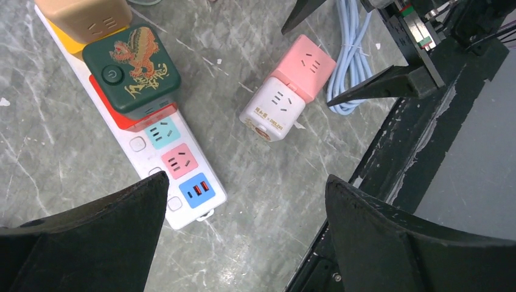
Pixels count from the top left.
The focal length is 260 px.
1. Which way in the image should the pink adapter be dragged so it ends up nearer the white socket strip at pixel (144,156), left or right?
Left.
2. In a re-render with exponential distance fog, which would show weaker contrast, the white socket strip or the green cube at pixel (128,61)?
The white socket strip.
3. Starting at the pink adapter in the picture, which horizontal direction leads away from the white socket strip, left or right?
Right.
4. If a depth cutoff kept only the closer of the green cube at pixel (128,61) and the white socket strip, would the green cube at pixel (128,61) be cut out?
No.
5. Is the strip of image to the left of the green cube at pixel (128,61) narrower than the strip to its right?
Yes.
